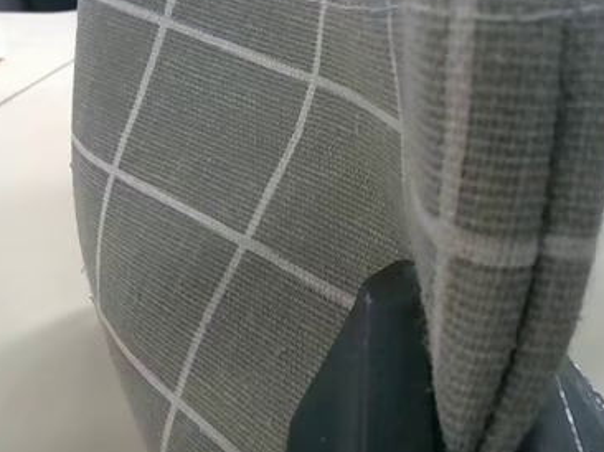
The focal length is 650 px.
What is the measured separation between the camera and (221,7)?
0.399 ft

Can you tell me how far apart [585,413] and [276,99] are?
2.85 inches

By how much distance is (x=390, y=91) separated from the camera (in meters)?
0.093

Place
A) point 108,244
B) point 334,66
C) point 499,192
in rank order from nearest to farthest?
point 499,192 < point 334,66 < point 108,244

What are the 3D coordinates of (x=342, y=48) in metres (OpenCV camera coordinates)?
(0.006, -0.027, 0.101)

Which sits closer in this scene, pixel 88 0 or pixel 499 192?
pixel 499 192

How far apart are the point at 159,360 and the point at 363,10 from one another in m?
0.074

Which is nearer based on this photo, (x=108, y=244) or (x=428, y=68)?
(x=428, y=68)

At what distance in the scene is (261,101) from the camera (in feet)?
0.375

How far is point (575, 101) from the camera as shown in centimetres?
5.6

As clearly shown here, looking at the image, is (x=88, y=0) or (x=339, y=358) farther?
(x=88, y=0)

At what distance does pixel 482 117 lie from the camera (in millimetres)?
56

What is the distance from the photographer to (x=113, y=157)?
141 millimetres

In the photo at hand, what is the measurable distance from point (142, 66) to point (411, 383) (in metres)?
0.097

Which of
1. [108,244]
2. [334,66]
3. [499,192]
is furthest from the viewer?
[108,244]

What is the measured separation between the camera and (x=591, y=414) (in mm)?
60

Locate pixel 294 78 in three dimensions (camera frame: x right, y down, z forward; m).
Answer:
(-0.001, -0.024, 0.109)

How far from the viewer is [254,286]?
11.1 centimetres

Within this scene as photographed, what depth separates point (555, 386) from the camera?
62mm

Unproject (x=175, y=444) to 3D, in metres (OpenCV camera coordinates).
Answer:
(-0.023, 0.040, 0.122)

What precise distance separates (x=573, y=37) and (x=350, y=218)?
0.050m

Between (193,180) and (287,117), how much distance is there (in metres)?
0.025

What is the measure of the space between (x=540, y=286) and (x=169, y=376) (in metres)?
0.085
